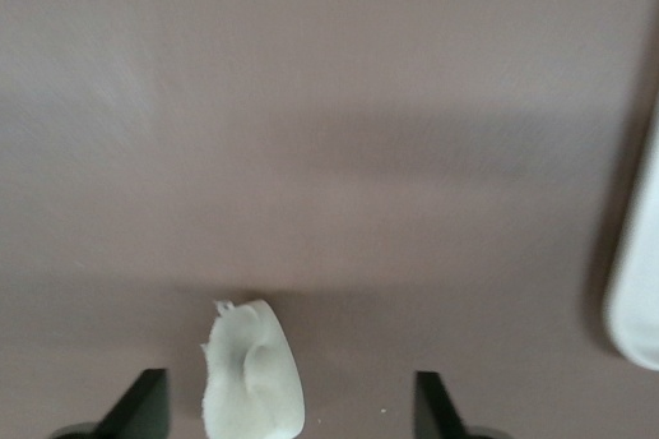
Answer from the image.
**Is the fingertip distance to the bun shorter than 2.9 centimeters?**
no

